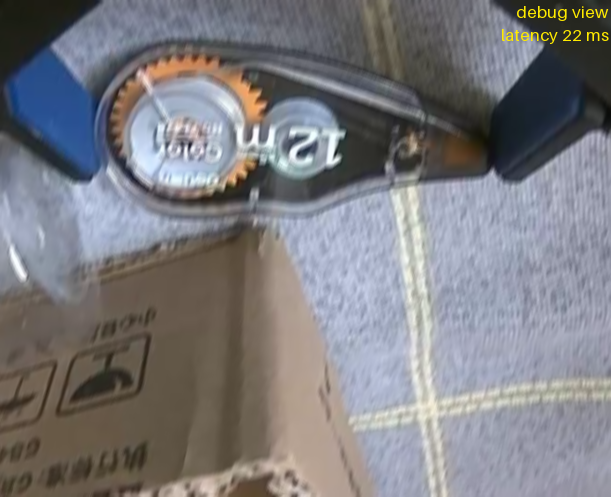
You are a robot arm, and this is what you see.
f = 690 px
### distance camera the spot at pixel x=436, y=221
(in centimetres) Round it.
~17 centimeters.

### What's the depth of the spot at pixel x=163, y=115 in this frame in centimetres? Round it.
~14 centimeters.

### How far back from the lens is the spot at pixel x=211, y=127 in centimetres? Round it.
~14 centimeters.

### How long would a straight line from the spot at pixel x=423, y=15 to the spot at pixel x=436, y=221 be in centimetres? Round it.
~5 centimeters.

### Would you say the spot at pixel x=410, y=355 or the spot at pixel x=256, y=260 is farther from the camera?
The spot at pixel x=410, y=355.

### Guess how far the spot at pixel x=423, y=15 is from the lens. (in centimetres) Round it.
~14 centimeters.

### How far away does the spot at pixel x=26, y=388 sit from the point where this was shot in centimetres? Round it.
~14 centimeters.

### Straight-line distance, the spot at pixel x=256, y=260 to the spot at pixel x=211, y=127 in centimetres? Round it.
~3 centimeters.

